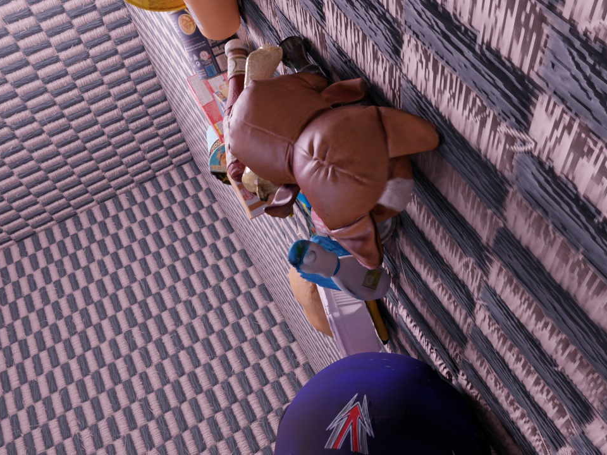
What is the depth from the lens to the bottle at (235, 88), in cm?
80.6
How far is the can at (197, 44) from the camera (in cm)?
89.6
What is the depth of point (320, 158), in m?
0.432
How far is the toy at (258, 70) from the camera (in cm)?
60.0
